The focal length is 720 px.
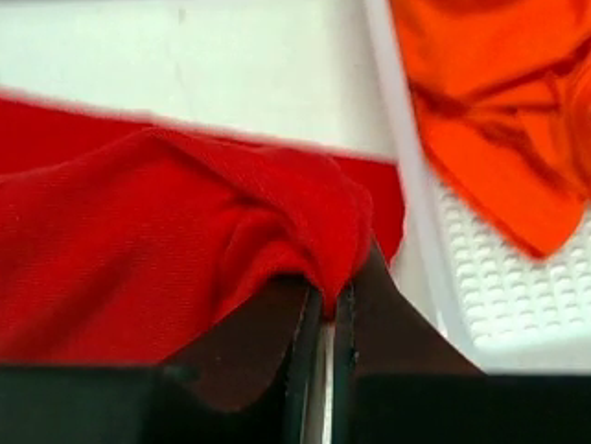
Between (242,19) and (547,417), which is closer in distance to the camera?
(547,417)

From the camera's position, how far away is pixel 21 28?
517mm

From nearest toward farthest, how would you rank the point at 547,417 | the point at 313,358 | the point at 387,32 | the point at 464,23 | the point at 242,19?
the point at 547,417 → the point at 313,358 → the point at 387,32 → the point at 464,23 → the point at 242,19

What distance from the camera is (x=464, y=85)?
460mm

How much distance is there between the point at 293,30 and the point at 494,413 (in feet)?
1.690

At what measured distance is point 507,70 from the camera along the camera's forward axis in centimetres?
45.7

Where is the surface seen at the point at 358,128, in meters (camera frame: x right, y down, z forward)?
(0.044, -0.066, 0.497)

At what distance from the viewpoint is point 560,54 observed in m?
0.449

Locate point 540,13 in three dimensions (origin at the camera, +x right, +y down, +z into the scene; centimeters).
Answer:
(16.8, -14.2, 47.1)

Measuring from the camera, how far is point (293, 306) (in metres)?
0.101

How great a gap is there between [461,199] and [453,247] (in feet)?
0.115

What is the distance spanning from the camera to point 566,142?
460 mm

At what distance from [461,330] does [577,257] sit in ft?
0.513

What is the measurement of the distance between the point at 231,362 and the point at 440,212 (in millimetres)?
405

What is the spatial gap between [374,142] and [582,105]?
140mm

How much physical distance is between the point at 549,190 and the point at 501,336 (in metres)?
0.104

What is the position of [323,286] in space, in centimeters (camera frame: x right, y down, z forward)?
(0.4, 0.9, 10.9)

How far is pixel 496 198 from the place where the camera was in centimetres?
46.8

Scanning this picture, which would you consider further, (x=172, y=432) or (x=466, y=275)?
(x=466, y=275)

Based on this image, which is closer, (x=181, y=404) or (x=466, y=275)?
(x=181, y=404)

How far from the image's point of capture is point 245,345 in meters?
0.087

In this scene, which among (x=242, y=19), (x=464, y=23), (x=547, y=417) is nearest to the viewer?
(x=547, y=417)

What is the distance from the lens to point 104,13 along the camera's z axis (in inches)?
20.64
